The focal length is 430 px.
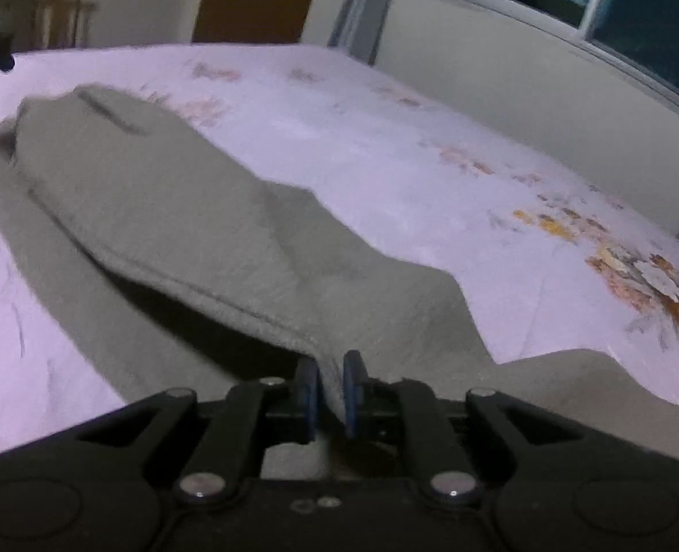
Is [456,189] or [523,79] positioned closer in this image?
[456,189]

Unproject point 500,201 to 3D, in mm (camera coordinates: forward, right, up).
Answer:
(621, 250, 114)

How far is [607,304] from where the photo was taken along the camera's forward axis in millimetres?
460

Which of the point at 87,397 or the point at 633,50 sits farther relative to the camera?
the point at 633,50

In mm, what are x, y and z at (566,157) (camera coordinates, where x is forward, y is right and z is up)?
(1507, 925, 473)

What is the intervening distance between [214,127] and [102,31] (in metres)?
2.081

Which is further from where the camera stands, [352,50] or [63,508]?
[352,50]

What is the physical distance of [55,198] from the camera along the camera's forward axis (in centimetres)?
24.1

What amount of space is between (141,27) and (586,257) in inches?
102.32

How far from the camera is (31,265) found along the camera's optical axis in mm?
218

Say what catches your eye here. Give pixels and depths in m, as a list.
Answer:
- pink floral bed sheet (397, 142): 0.706 m
- wooden chair (54, 10): 1.426 m

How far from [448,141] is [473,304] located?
0.550 m

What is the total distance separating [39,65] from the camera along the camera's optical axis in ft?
1.917

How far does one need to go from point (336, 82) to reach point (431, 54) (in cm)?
88.4

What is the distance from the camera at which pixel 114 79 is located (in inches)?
24.34

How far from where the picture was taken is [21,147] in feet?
0.890

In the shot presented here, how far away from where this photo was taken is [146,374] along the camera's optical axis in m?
0.191

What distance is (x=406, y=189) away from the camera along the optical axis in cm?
54.1
